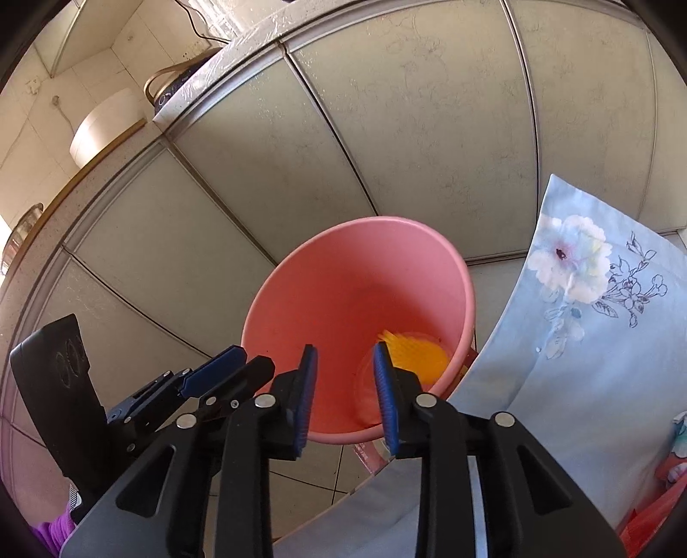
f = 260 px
### Which one is closer up, the spot at column 279, row 505 or the spot at column 413, row 289?
spot at column 413, row 289

### Determine whether the spot at column 292, row 285 or the spot at column 223, row 329 is closer to the camera.
spot at column 292, row 285

### the spot at column 420, row 392 further than 7 cm from cam
Reply YES or NO.
YES

### Estimate the camera's range to the spot at column 129, row 252. (Unit: centimeters) A rough figure will do.
41

### Measure the straight-line distance from the spot at column 420, row 392 to the spot at column 292, row 285. (Unit: centimeters) A rough figure will do.
24

### distance the spot at column 223, row 329 and the spot at column 404, row 378
(Unit: centimeters) A rough figure will do.
63

### What's the distance from my viewpoint to the spot at column 404, row 378 (centimeters)? A rough figure will do.
9

